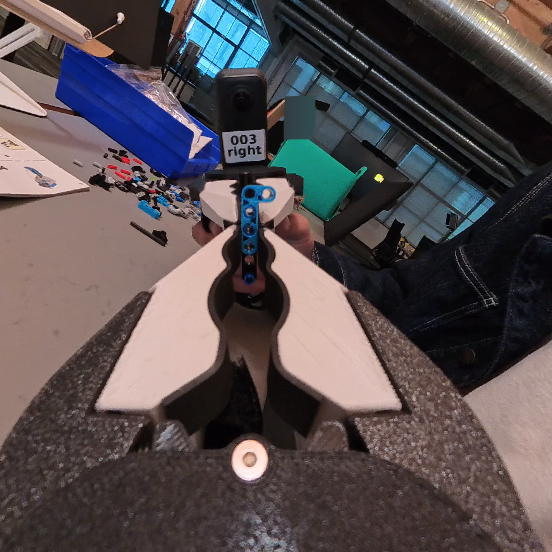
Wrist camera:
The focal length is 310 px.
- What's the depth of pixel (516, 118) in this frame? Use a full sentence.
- The camera sees pixel (516, 118) at a depth of 423.4 cm.
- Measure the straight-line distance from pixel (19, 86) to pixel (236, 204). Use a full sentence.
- The distance from pixel (19, 86) to pixel (236, 204) is 57.4 cm.
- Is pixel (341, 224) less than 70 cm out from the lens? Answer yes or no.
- no
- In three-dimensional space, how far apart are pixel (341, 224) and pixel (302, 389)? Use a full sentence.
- The 3D distance between pixel (341, 224) and pixel (302, 389) comes to 119.1 cm.
